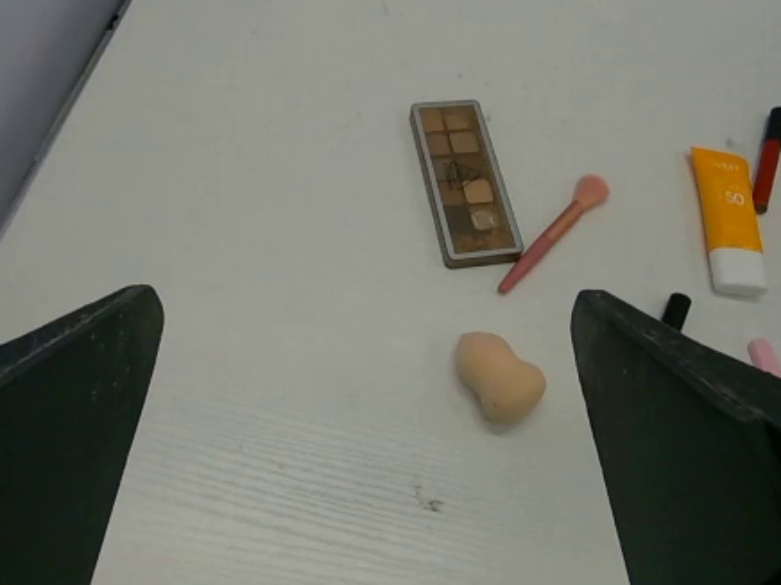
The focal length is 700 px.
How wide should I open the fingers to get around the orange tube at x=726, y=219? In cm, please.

Approx. 4 centimetres

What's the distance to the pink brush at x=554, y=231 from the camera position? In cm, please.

Approx. 46 centimetres

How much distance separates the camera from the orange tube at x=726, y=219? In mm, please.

Approx. 471 millimetres

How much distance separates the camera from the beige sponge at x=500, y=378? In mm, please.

Approx. 382 millimetres

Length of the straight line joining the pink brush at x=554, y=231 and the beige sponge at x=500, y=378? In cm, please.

Approx. 12 centimetres

